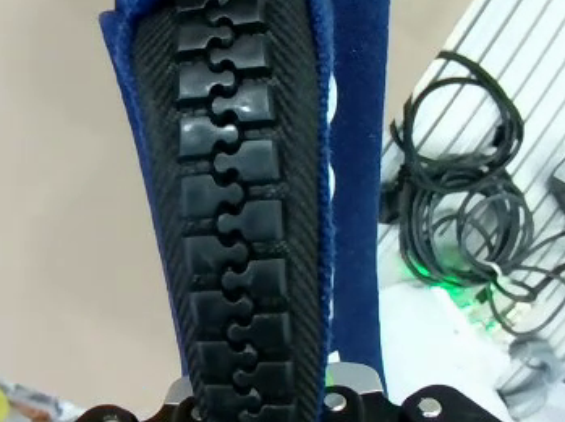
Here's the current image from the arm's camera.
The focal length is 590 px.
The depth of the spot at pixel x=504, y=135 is 589 mm.
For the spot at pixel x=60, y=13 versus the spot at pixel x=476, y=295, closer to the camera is the spot at pixel x=60, y=13.
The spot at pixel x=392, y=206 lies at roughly 586 mm from the camera.
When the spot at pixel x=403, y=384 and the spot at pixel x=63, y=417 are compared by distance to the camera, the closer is the spot at pixel x=403, y=384.
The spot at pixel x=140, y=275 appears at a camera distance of 445 mm.
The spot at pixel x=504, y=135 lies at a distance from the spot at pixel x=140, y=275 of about 395 mm.
